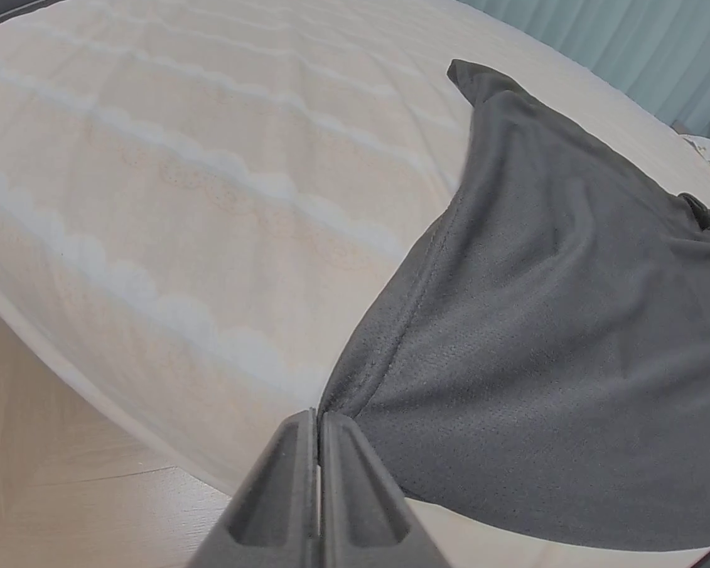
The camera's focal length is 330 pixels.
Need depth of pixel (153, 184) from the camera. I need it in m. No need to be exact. 0.13 meters.
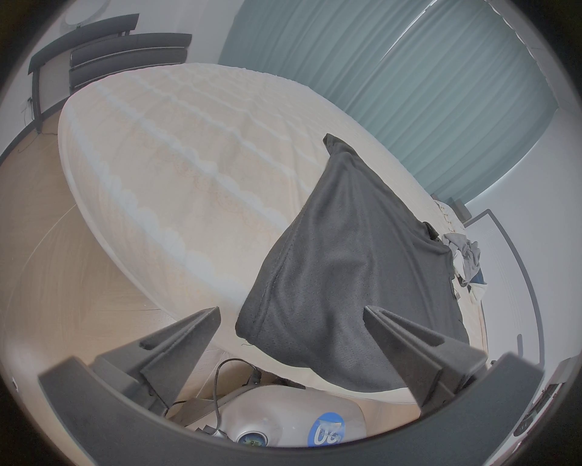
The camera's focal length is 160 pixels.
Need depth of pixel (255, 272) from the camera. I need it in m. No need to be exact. 0.12 meters.
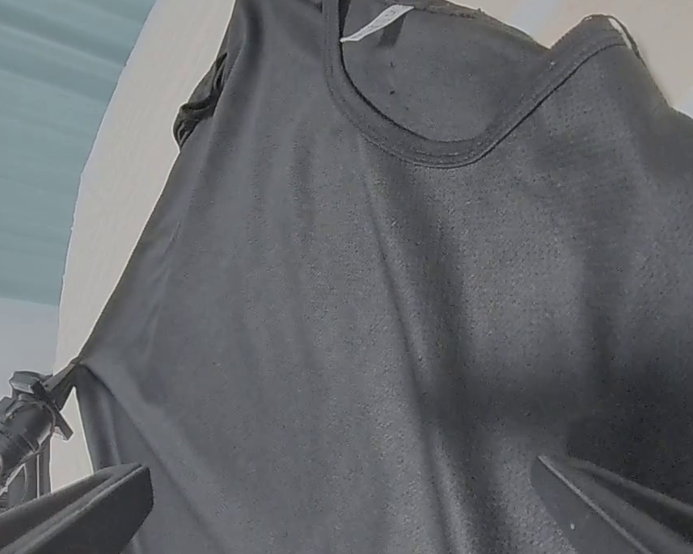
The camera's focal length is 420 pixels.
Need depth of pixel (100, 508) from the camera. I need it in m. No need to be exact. 0.07 meters.
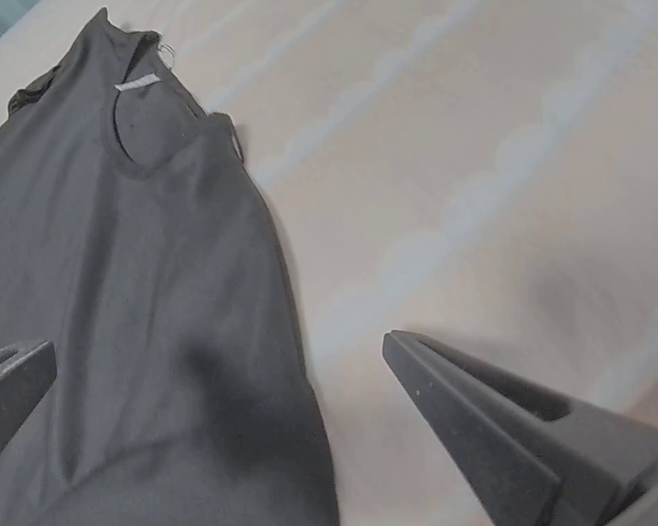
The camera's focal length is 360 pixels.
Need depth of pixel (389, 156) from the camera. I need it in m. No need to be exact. 0.15 meters.
